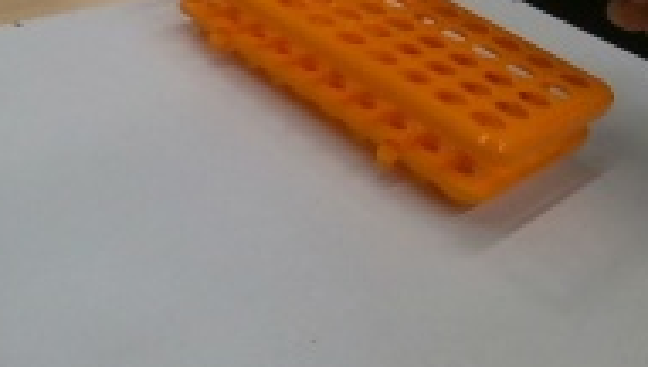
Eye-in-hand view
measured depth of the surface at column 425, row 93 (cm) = 37
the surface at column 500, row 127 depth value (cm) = 37
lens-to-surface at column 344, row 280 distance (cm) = 32
